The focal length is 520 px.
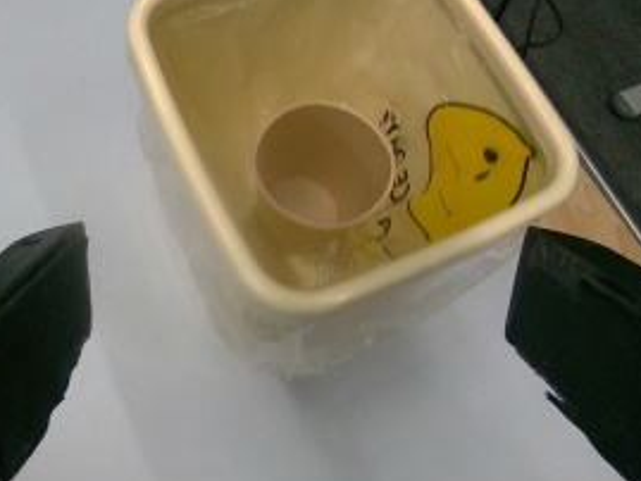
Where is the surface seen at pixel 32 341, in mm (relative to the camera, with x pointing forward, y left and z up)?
(68, 40, -14)

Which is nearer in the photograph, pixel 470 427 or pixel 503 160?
pixel 503 160

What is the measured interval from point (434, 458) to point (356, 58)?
0.814 feet

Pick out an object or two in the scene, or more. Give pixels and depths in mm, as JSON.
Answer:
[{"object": "yellow chick", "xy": [468, 170], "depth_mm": 279}, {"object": "brown paper cup", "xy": [320, 170], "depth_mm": 343}, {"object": "bin", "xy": [303, 310], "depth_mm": 183}]

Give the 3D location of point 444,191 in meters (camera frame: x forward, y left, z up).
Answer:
(0.292, -0.066, 0.027)

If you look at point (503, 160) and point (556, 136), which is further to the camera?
point (503, 160)

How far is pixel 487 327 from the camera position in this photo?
367 mm

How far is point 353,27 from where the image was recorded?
29.8 centimetres

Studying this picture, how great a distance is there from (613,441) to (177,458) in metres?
0.26

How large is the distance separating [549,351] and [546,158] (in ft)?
0.57

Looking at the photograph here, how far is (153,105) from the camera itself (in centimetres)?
19.5

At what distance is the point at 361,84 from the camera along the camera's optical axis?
329 mm

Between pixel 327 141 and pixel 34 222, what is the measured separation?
0.19 meters

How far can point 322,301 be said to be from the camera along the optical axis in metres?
0.18

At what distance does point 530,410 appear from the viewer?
0.36m

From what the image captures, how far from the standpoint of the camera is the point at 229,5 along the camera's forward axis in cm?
23.3

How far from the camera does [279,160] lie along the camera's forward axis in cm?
32.8

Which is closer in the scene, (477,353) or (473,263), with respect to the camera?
(473,263)
